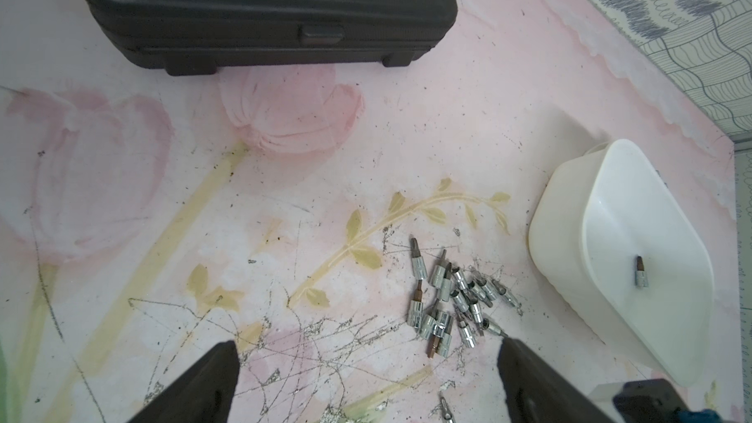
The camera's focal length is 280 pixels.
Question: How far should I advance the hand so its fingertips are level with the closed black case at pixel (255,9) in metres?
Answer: 0.119m

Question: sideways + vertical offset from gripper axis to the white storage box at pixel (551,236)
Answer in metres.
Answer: 0.181m right, 0.067m down

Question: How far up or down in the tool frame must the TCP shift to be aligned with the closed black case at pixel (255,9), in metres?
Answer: 0.106m up

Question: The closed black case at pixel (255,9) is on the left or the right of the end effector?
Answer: left

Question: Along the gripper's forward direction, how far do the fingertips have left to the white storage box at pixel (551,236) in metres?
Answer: 0.168m

